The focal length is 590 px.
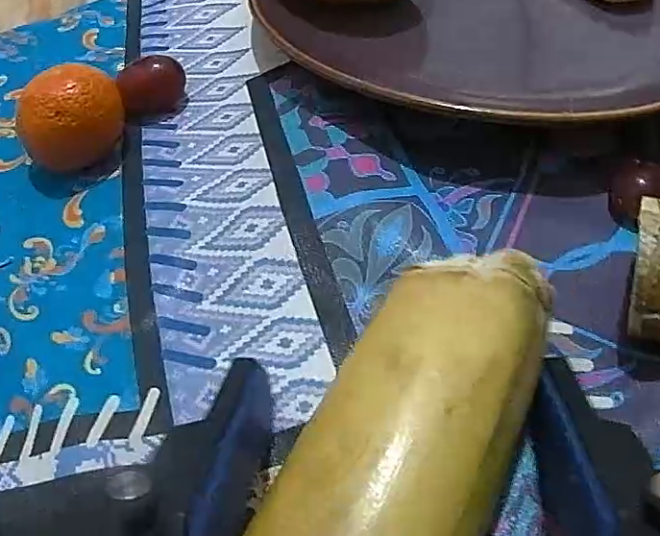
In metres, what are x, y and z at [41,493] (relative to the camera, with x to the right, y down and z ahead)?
(-0.066, 0.051, 0.115)

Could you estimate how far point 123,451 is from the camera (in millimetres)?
122

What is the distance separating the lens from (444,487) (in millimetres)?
84

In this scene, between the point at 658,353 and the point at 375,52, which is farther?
the point at 375,52

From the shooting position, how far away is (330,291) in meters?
0.14

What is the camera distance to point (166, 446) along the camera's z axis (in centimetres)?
9.0

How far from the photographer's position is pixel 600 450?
0.268ft

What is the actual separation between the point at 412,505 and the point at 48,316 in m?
0.11

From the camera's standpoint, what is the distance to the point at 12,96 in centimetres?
20.9

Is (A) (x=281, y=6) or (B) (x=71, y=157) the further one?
(A) (x=281, y=6)

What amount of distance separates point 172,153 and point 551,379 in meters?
0.13

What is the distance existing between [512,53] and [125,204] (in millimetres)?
140

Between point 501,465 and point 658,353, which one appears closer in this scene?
point 501,465

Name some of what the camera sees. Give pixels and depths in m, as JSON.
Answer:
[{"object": "brown plate", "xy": [497, 53], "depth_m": 0.192}, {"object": "dark red fruit", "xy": [151, 82], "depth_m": 0.188}, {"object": "small tangerine", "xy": [70, 115], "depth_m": 0.166}]

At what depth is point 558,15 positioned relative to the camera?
0.684 feet

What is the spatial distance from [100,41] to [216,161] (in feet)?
0.35

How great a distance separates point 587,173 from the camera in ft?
0.53

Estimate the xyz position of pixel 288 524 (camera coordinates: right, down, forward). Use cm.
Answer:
(-0.7, 3.8, 8.2)
